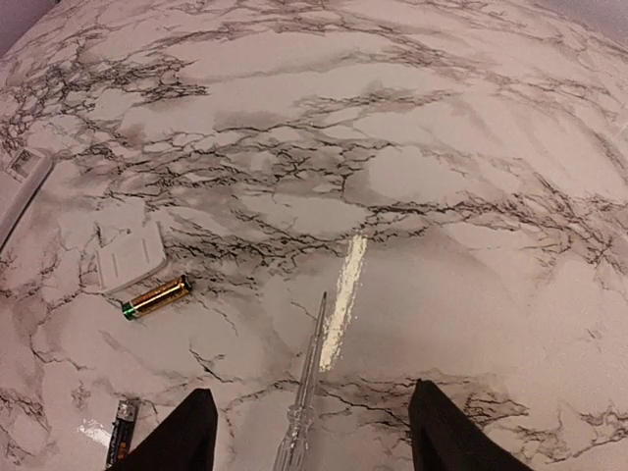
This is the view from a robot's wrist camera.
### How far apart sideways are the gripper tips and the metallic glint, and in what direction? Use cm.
12.2 left

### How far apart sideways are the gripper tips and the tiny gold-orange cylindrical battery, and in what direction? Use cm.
8.3 left

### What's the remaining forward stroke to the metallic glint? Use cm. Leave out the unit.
1.8

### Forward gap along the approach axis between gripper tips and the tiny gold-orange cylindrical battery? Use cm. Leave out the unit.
7.5

